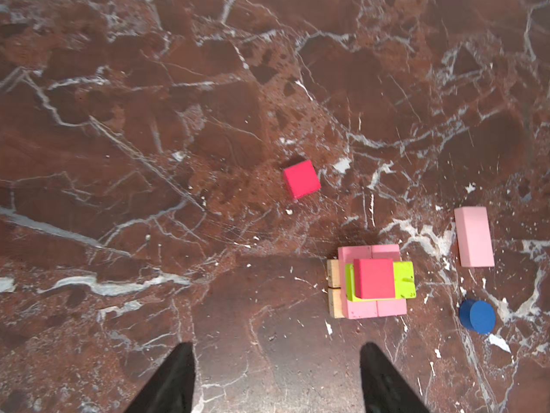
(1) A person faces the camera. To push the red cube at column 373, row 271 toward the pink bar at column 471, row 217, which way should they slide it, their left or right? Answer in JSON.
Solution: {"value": "left"}
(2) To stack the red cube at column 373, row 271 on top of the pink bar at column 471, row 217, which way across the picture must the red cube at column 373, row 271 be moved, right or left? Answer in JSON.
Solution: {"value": "right"}
